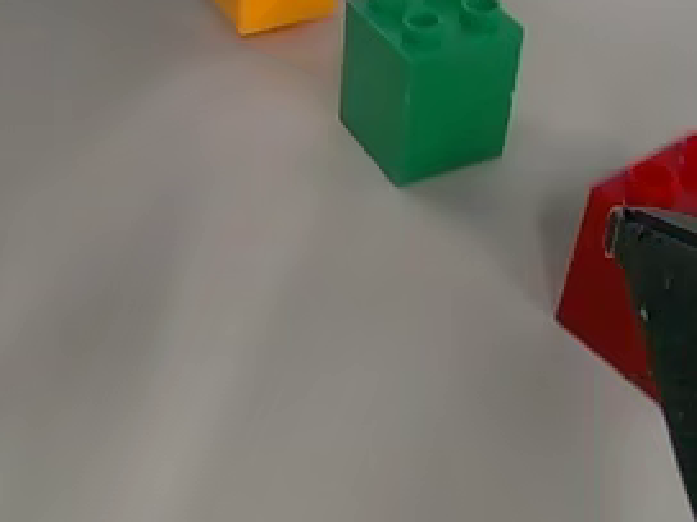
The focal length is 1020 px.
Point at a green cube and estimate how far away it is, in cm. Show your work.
Pixel: (431, 44)
Edges: (343, 69), (514, 81)
Size in the image = √((514 - 343)² + (81 - 69)²) = 171 px
True size ≈ 4.1 cm
Distance from the camera = focal length · true size / size in the image = 1020 · 4.1 / 171 = 24.5 cm
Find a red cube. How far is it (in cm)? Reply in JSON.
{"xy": [693, 177], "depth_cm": 19.3}
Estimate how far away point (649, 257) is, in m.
0.096
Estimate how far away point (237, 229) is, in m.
0.237
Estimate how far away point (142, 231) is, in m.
0.238
